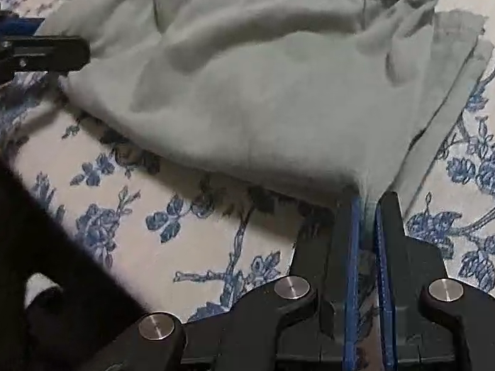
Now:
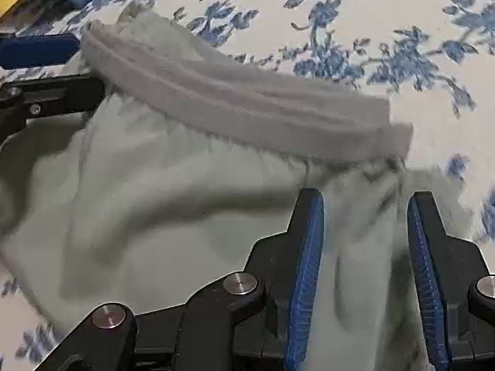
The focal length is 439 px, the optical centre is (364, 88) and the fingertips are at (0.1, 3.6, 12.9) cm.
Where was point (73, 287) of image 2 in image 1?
[149, 100]
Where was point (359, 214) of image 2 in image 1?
[406, 23]
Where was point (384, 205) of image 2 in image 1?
[424, 20]
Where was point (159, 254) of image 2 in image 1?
[238, 64]
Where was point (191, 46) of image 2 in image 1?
out of view
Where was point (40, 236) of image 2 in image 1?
[117, 69]
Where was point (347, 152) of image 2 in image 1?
out of view
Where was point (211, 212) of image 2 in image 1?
[286, 32]
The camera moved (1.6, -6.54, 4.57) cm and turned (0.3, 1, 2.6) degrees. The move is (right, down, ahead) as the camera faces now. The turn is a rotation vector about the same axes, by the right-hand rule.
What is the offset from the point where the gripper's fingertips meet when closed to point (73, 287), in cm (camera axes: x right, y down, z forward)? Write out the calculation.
Same point in image 1: (149, 100)
Lens distortion: too large to triangulate
Estimated depth ≈ 13.0 cm
Right of the camera ≈ -11.3 cm
Down from the camera ≈ 7.8 cm
From the fingertips = (right, down, depth) - fingertips = (-11.3, 7.8, 13.0) - (0.1, 3.6, 12.9) = (-11.4, 4.2, 0.1) cm
Between the fingers? no
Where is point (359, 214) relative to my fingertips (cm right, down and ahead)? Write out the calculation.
Same point in image 1: (406, 23)
Lens distortion: small
Without the rotation = (406, 23) rotated by (-0.3, -1, -2.6) degrees = (395, 24)
Disparity in y = 24 - 214 = -190 px
Pixels from centre = 24 - 88 = -64 px
Depth = (focal length * move down - pixels from centre * move ahead) / disparity = (439 * (-6.54) - (-64) * 4.57) / (-190) = (-2871.06 - (-292.48)) / (-190) = -2578.58 / (-190) = 13.6 cm
Right of the camera = (x - centre x) * depth / focal length = (359 - 364) * 13.6 / 439 = -0.2 cm
Down from the camera = (y - centre y) * depth / focal length = (214 - 88) * 13.6 / 439 = 3.9 cm
From the fingertips = (right, down, depth) - fingertips = (-0.2, 3.9, 13.6) - (0.1, 3.6, 12.9) = (-0.3, 0.3, 0.7) cm
Between the fingers? maybe
